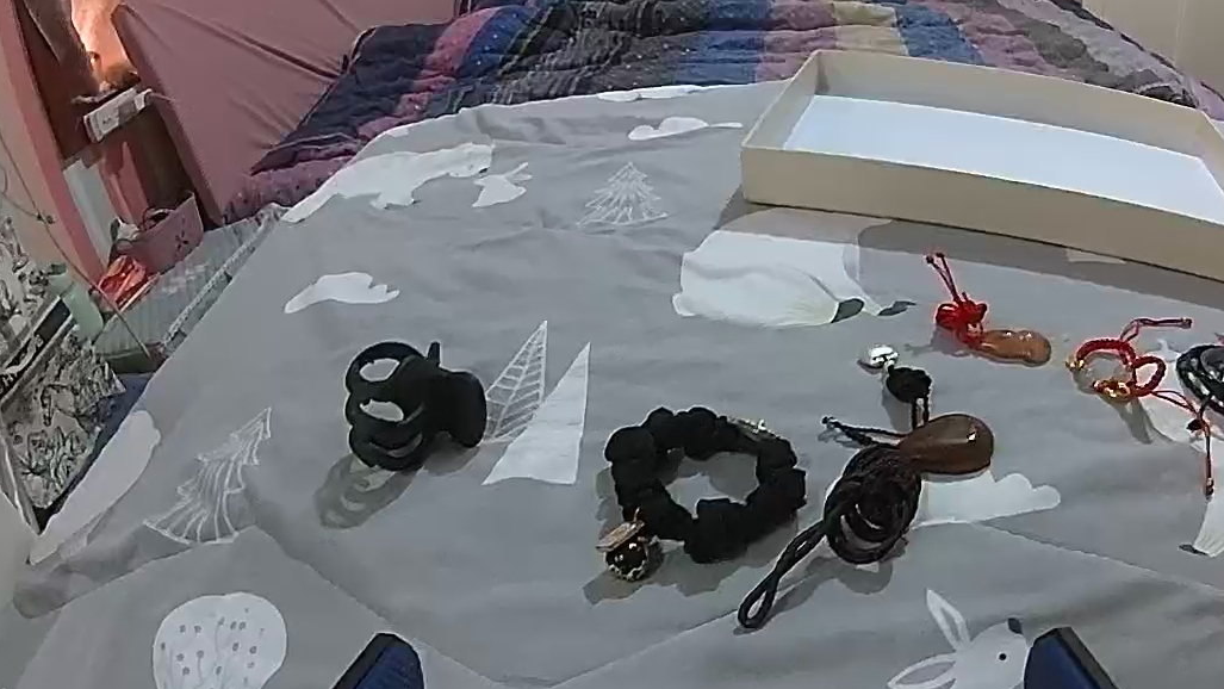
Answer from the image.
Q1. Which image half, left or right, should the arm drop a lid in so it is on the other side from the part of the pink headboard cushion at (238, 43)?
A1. Right.

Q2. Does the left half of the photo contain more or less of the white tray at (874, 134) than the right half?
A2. Less.

